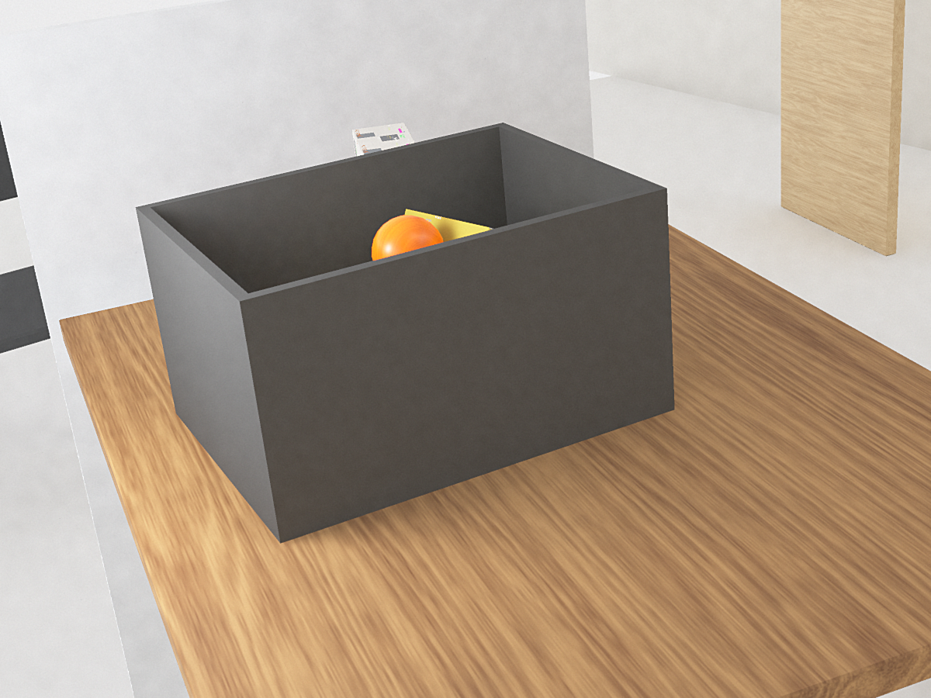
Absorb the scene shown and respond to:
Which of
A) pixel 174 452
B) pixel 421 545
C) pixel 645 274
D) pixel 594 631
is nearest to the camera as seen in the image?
pixel 594 631

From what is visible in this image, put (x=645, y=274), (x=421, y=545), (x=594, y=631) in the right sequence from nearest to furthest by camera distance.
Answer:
(x=594, y=631)
(x=421, y=545)
(x=645, y=274)

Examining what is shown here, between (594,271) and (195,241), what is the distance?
39.7 cm

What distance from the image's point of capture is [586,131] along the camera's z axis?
1.981 meters

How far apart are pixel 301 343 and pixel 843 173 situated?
341.1cm

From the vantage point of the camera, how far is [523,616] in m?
1.056

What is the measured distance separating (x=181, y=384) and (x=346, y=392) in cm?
26.8

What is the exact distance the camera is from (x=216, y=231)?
4.508 ft

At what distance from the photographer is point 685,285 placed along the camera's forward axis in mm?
1614

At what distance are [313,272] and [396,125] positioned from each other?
0.828 ft

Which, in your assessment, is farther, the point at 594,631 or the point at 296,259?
the point at 296,259

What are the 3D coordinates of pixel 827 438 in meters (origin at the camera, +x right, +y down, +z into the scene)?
(0.323, 0.080, 1.260)

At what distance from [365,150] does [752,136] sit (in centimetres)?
408.4

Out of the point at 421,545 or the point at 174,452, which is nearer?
the point at 421,545

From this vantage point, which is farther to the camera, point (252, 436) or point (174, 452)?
point (174, 452)

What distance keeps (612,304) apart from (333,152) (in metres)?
0.701

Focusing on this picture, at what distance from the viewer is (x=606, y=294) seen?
125.5 cm

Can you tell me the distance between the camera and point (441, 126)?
6.227 feet

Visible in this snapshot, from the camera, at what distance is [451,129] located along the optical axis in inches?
75.01

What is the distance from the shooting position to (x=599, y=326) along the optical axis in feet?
4.145

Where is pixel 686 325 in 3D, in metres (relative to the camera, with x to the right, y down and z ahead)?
(0.237, -0.025, 1.513)

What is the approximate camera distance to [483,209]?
150.6cm

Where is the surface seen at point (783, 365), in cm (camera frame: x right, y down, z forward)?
(31.6, 1.7, 140.3)
